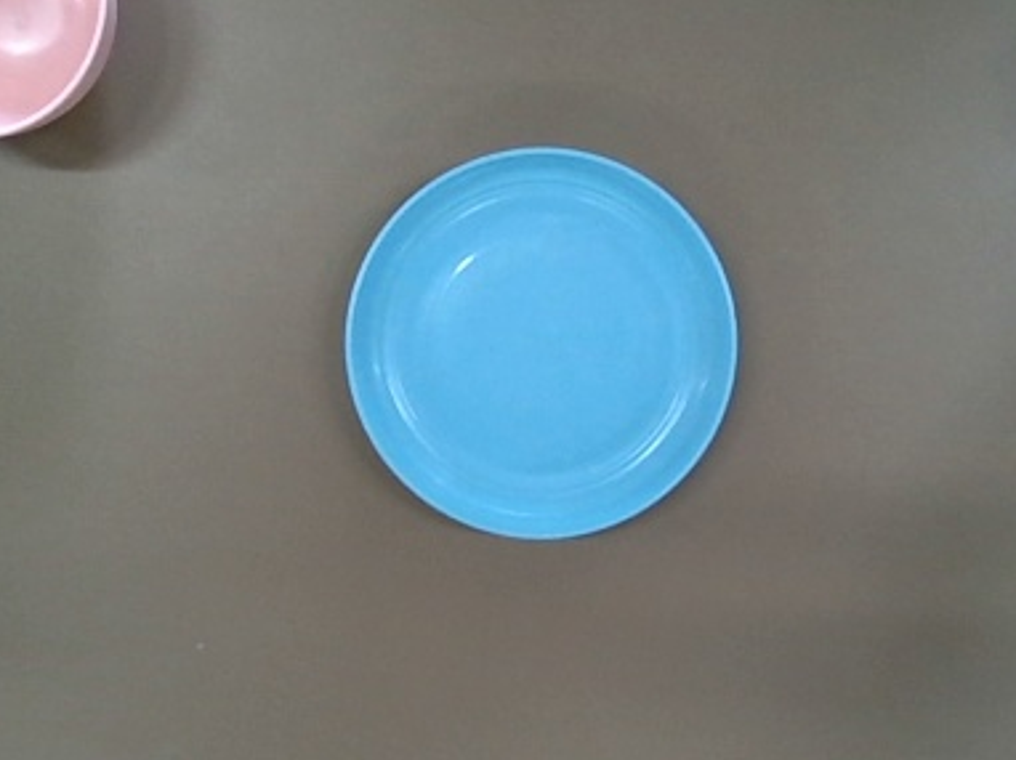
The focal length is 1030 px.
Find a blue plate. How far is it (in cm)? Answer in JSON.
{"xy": [541, 341], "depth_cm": 54.4}
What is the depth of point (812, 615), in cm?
56.9
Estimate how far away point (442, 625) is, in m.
0.569
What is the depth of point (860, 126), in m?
0.531
